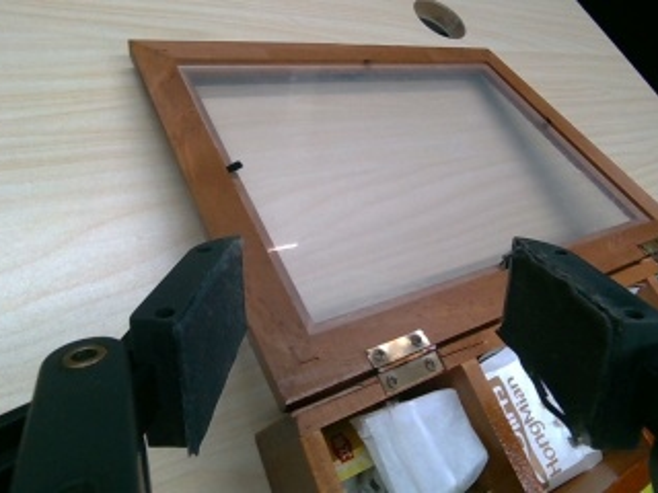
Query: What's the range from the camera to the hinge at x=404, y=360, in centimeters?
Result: Its depth is about 14.6 cm.
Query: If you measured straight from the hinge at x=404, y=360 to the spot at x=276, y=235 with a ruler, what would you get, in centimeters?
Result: 9.2 cm or so.
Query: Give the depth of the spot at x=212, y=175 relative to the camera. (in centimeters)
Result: Approximately 17.8 cm.
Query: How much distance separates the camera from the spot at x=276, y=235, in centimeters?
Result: 21.1 cm from the camera.
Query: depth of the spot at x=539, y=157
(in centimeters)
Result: The depth is 32.5 cm.
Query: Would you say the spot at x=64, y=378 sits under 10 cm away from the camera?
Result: yes
